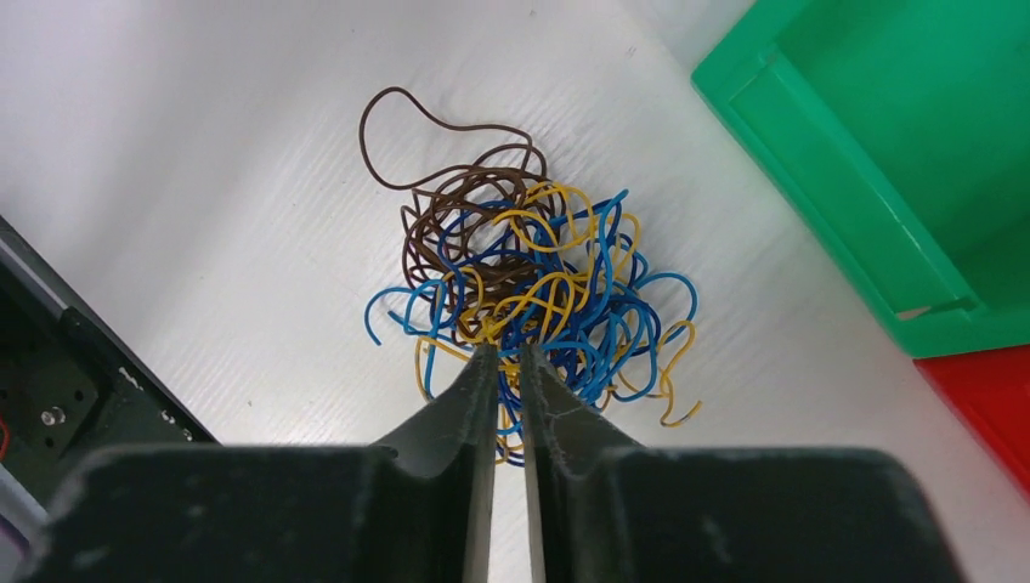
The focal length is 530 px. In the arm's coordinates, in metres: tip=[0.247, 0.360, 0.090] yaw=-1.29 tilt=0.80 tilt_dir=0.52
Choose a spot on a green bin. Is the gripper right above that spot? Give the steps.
Green bin: at (867, 91)
Going straight down, the gripper lands at: (535, 326)
Offset right in the picture ≈ 0.114 m
Offset up in the picture ≈ 0.086 m
Picture right, in the arm's axes = (cos(yaw), sin(yaw)) = (cos(-1.29), sin(-1.29)) = (0.277, -0.961)
Picture up, in the arm's axes = (-sin(yaw), cos(yaw)) = (0.961, 0.277)
Move = offset right × picture right + offset up × picture up = 0.114 × (0.277, -0.961) + 0.086 × (0.961, 0.277) = (0.114, -0.086) m
New position = tip + move = (0.247, 0.360) + (0.114, -0.086) = (0.361, 0.274) m
Distance to move = √(0.114² + (-0.086)²) = 0.143 m
Lined up (within 0.02 m)? 0.143 ≥ 0.02, so no
